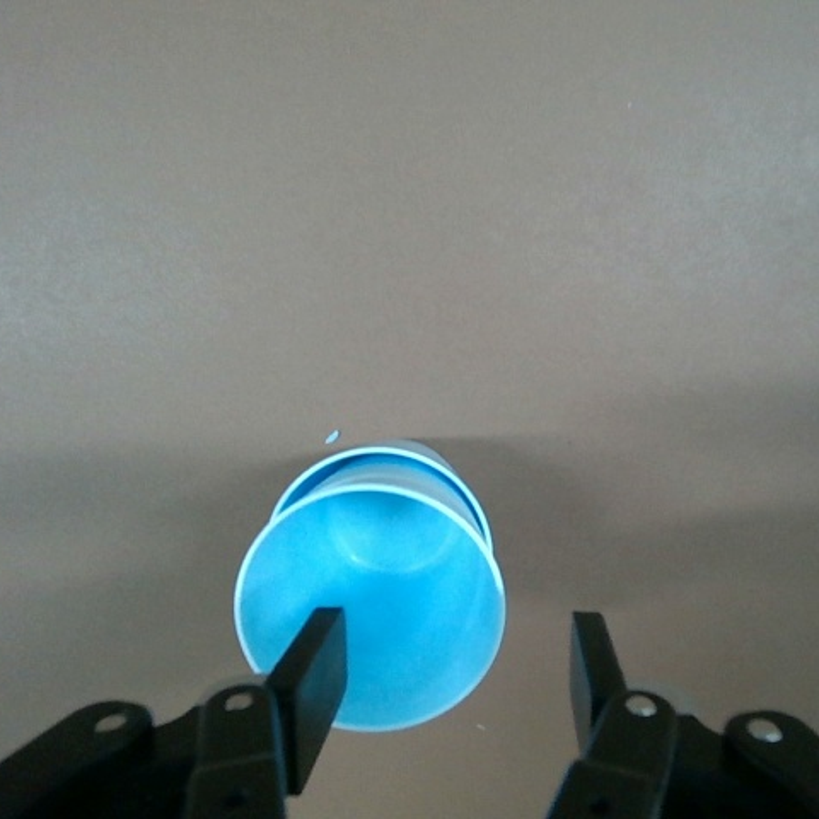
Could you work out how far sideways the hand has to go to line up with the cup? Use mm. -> left by 42
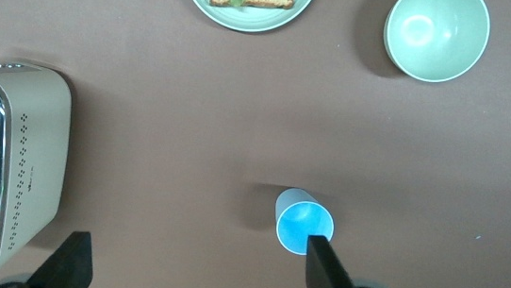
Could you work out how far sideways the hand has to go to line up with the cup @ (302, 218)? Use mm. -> right by 131
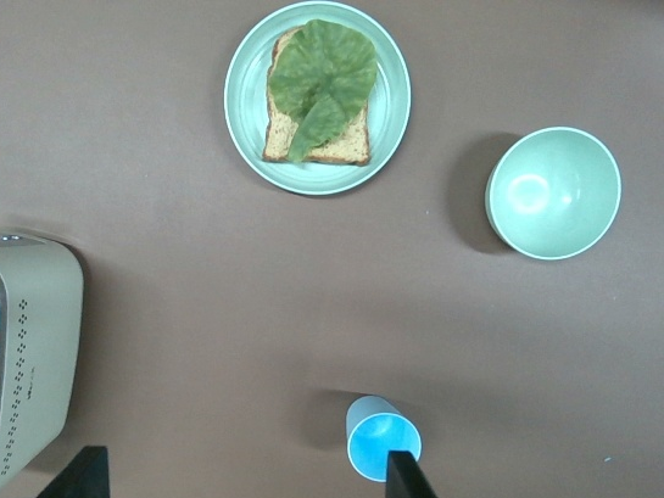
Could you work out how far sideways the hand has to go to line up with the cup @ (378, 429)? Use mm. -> right by 129
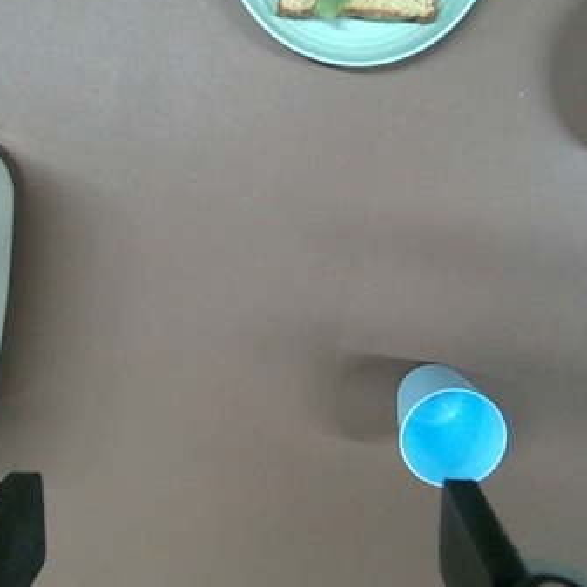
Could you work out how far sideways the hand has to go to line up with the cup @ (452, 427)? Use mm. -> right by 144
